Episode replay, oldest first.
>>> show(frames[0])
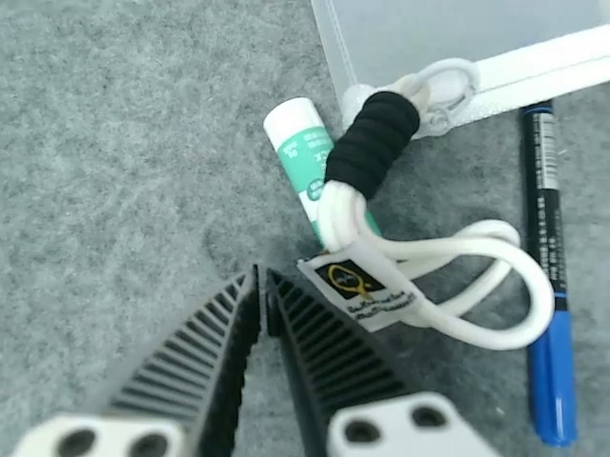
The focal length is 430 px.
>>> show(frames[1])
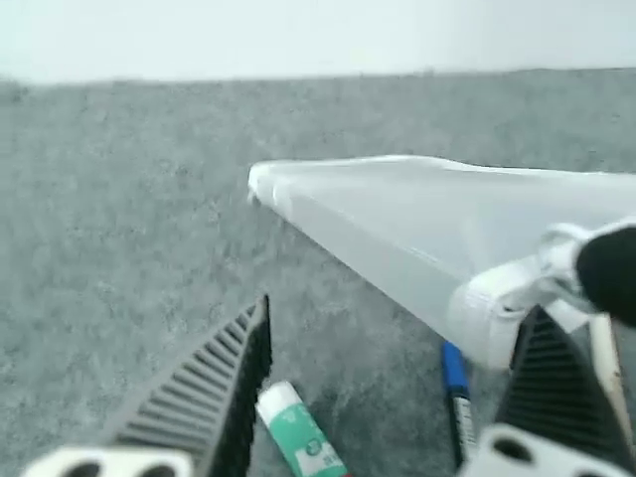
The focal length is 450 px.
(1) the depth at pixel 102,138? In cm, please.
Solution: 40.0
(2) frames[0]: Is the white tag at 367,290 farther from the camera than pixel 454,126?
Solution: No
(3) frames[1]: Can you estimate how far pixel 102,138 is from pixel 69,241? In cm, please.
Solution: 12.6
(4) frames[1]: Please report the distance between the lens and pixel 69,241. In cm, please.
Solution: 31.6
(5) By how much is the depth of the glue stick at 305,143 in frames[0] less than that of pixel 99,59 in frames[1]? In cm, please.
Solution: 31.6
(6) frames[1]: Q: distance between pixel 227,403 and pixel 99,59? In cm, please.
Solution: 47.6
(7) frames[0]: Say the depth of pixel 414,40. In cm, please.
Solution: 15.4
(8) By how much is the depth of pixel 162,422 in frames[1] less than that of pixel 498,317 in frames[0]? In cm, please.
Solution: 5.4
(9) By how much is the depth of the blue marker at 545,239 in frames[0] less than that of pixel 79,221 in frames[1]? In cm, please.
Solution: 19.4
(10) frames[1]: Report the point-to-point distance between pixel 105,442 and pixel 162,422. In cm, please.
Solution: 1.0
